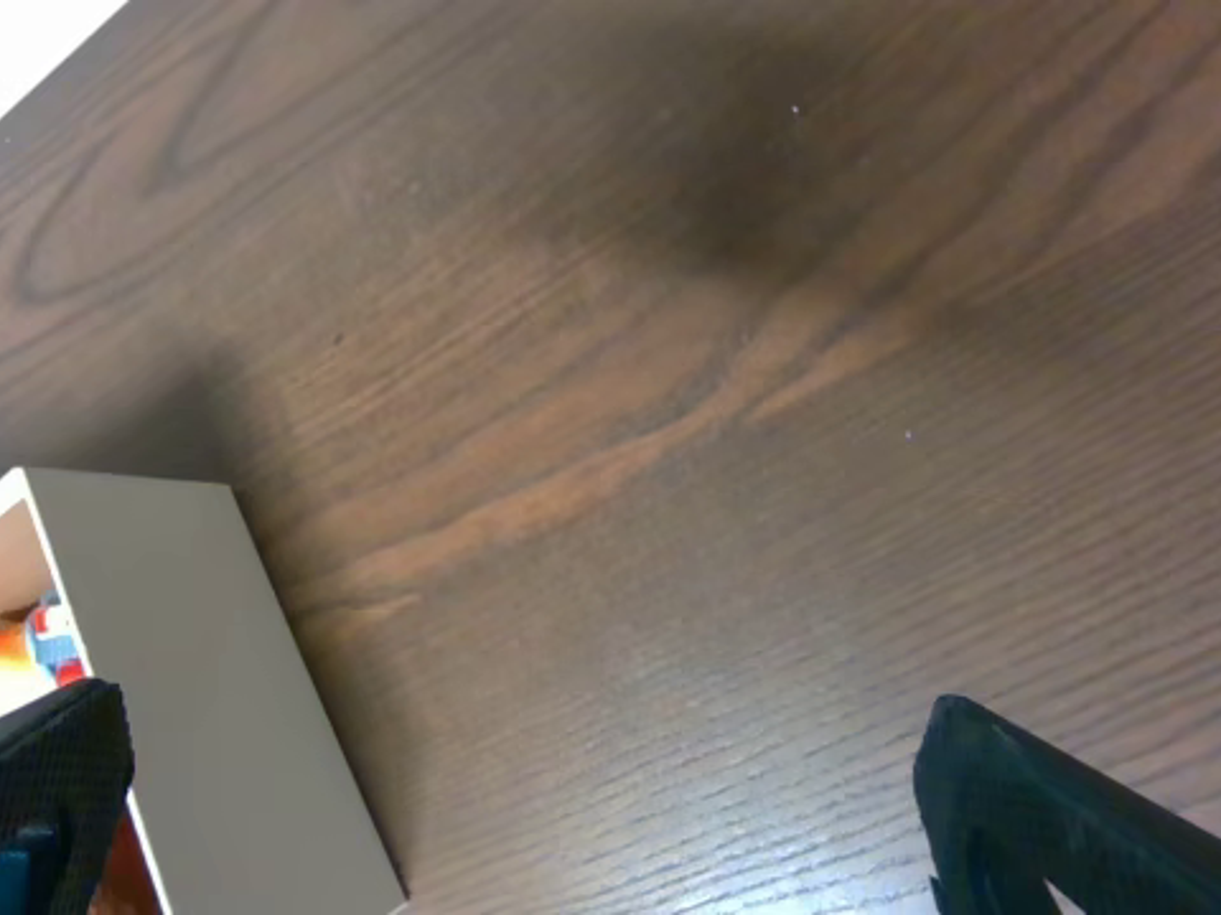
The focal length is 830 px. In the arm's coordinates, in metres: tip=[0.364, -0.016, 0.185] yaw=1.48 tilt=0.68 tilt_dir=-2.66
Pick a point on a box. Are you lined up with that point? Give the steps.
Box: pixel (255, 834)
Where the gripper would land if it went straight down: (751, 630)
Gap right in the image ≈ -0.147 m
Gap up in the image ≈ -0.067 m
Image right, in the arm's axes = (cos(yaw), sin(yaw)) = (cos(1.48), sin(1.48)) = (0.091, 0.996)
Image up, in the arm's axes = (-sin(yaw), cos(yaw)) = (-0.996, 0.091)
Move = gap right × image right + gap up × image up = -0.147 × (0.091, 0.996) + (-0.067) × (-0.996, 0.091) = (0.053, -0.153) m
Goal = tip + move = (0.364, -0.016) + (0.053, -0.153) = (0.417, -0.169) m
Length of the move = √(0.053² + (-0.153)²) = 0.162 m
Lined up (within 0.02 m)? 0.162 ≥ 0.02, so no
